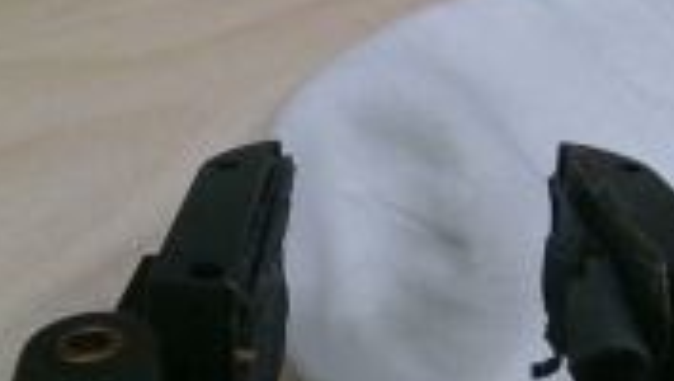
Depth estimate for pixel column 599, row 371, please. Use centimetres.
roughly 7.3 cm
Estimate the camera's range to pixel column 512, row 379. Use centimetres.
roughly 12.1 cm
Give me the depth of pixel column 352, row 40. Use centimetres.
roughly 16.3 cm
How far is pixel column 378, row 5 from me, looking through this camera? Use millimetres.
roughly 169 mm
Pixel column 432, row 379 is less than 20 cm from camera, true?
yes
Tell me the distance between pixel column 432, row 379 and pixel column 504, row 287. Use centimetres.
roughly 2.1 cm
